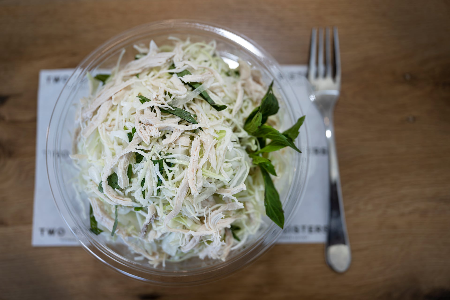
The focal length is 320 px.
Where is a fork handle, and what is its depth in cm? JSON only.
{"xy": [336, 210], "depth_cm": 25.6}
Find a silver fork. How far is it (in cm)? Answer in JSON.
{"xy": [327, 108], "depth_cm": 26.4}
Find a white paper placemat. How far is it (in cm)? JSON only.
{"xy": [292, 231], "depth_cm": 25.8}
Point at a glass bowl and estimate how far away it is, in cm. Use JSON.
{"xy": [80, 203], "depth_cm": 22.3}
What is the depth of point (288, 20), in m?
0.28
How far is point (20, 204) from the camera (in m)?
0.26
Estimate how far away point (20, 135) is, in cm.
26.9
